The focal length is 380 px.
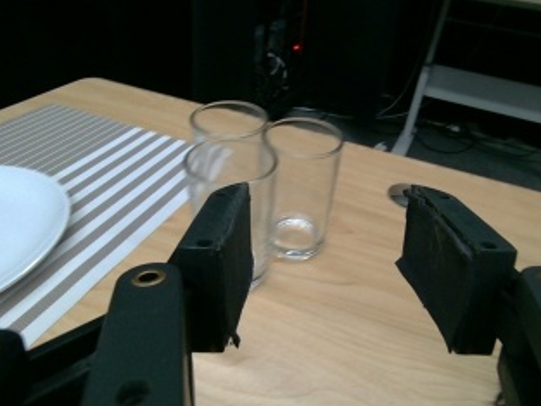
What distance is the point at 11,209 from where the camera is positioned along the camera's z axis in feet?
1.210

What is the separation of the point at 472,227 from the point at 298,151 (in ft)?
0.791

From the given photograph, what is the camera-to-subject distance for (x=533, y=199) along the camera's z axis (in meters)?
0.419

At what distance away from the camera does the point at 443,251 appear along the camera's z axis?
3.17 inches

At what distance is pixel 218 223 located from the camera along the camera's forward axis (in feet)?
0.270

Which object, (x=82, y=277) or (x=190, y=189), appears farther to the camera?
(x=82, y=277)

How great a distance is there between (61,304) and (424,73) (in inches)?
65.93

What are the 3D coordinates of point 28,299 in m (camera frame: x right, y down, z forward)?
(-0.182, 0.073, 0.296)

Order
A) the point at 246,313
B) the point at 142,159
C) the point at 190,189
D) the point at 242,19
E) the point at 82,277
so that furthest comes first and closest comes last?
the point at 242,19 → the point at 142,159 → the point at 82,277 → the point at 246,313 → the point at 190,189

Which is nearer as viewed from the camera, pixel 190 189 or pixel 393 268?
pixel 190 189

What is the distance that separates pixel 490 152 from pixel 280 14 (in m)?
1.219

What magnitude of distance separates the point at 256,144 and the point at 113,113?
0.351 meters

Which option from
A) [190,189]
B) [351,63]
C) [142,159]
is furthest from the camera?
[351,63]

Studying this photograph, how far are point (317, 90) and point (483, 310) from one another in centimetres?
203.8

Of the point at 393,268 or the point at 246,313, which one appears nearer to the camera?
the point at 246,313

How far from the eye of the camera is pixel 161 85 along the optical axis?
4.975ft

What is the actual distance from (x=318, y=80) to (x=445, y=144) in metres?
0.721

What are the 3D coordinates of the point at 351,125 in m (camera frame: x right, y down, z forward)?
(0.419, -0.400, 1.906)

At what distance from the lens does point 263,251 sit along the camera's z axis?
290mm

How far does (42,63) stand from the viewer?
4.423 feet

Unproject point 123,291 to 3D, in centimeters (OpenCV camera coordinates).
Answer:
(-2.5, 1.5, 6.6)

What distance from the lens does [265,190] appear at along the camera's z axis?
251 mm

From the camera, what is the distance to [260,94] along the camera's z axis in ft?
5.689
